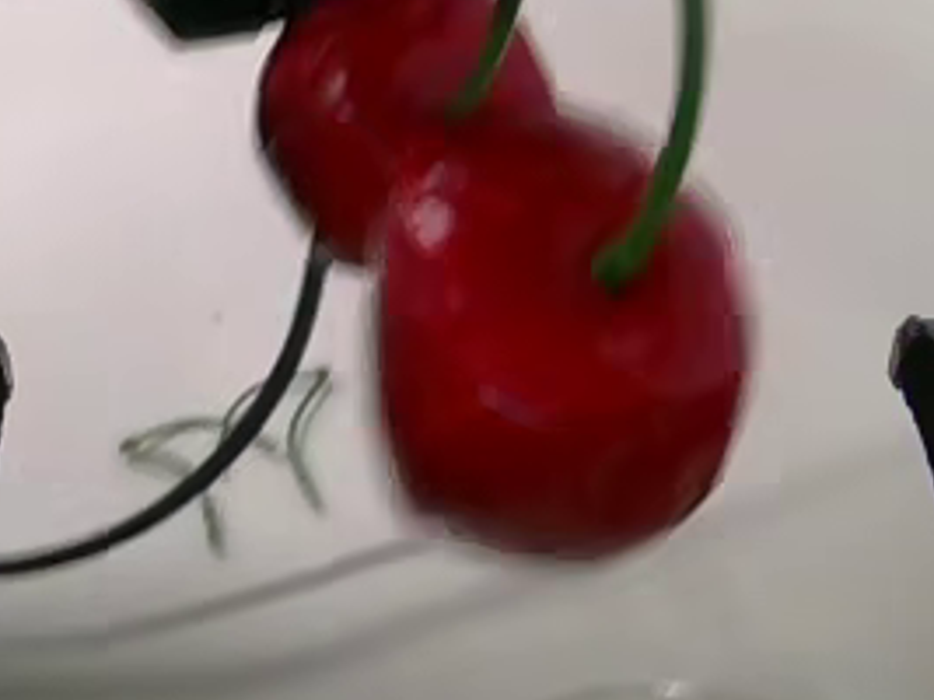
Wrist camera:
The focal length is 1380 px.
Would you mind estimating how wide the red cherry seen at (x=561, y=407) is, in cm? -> It's about 2.3 cm across.
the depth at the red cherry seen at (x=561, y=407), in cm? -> About 8.2 cm from the camera.
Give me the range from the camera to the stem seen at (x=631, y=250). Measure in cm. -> The stem seen at (x=631, y=250) sits about 8.6 cm away.
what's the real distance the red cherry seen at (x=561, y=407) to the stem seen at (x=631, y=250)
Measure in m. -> The distance is about 0.011 m.
